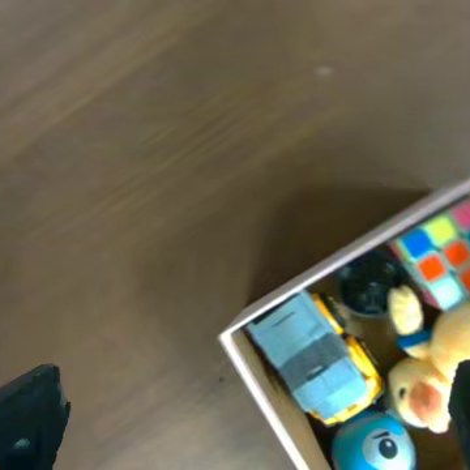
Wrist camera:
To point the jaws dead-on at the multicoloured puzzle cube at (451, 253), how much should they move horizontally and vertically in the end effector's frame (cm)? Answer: Right by 12.6 cm / down by 6.2 cm.
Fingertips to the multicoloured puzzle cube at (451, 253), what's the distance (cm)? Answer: Around 22.6 cm.
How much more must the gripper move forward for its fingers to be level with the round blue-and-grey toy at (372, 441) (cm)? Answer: Around 13.6 cm.
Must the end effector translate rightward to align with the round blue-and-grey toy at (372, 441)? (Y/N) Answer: Y.
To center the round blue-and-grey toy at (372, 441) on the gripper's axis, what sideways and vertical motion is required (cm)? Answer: Right by 8.0 cm / down by 19.3 cm.
